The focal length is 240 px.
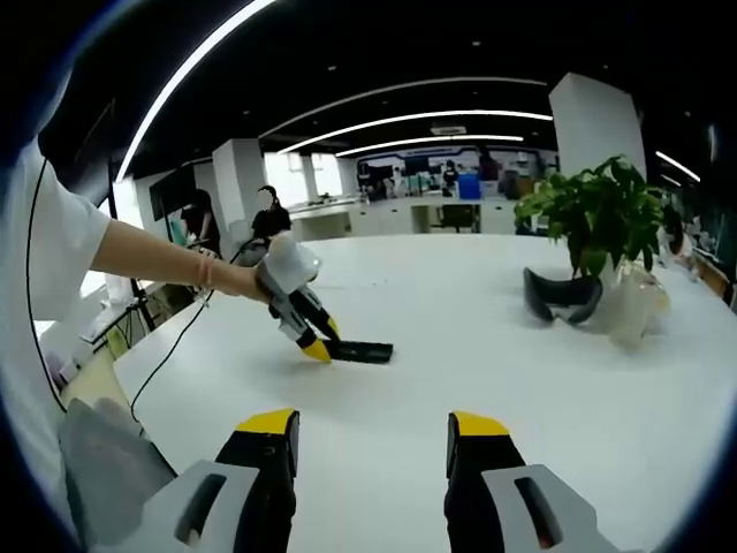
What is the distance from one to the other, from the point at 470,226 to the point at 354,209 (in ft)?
5.135

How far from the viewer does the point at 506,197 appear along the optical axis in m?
2.446

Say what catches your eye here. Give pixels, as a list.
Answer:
- cable (169,354)

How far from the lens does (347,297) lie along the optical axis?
58.7cm

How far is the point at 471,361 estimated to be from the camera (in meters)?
0.332

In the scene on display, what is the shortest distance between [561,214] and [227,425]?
0.691 meters

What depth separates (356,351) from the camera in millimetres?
382

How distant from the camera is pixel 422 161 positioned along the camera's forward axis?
452.8 cm

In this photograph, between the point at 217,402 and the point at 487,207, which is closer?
the point at 217,402

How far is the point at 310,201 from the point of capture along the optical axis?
4512 millimetres

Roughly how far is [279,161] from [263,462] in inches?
198.93

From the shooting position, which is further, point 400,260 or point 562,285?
point 400,260

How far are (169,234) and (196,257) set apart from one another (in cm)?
179.9

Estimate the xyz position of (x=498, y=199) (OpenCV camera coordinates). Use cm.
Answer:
(143.4, -107.3, 230.3)

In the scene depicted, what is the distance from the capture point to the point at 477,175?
8.264ft

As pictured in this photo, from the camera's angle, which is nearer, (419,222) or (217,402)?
(217,402)

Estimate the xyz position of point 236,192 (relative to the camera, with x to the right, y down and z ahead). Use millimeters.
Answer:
(-2007, -1549, 3038)

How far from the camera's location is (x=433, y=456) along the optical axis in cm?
21.1
